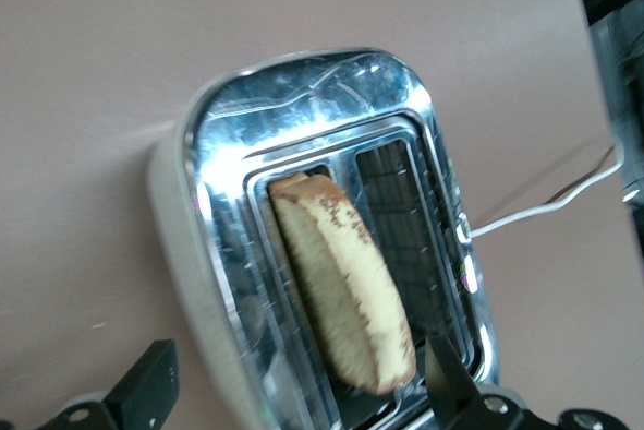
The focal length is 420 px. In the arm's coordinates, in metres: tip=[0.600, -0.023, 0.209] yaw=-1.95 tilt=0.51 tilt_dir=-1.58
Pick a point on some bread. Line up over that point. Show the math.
Bread: pixel (343, 284)
Where the gripper would land: (270, 324)
Offset right in the image: about 0.017 m
Offset up in the image: about 0.023 m
Image right, in the arm's axes = (cos(yaw), sin(yaw)) = (cos(-1.95), sin(-1.95)) = (-0.370, -0.929)
Image up, in the arm's axes = (-sin(yaw), cos(yaw)) = (0.929, -0.370)
Move = offset right * image right + offset up * image up = 0.017 * (-0.370, -0.929) + 0.023 * (0.929, -0.370) = (0.015, -0.024) m
Goal = tip + move = (0.600, -0.023) + (0.015, -0.024) = (0.615, -0.047) m
Length of the move = sqrt(0.015^2 + (-0.024)^2) = 0.028 m
Lined up to begin with (within 0.02 m)? 0.028 >= 0.02, so no
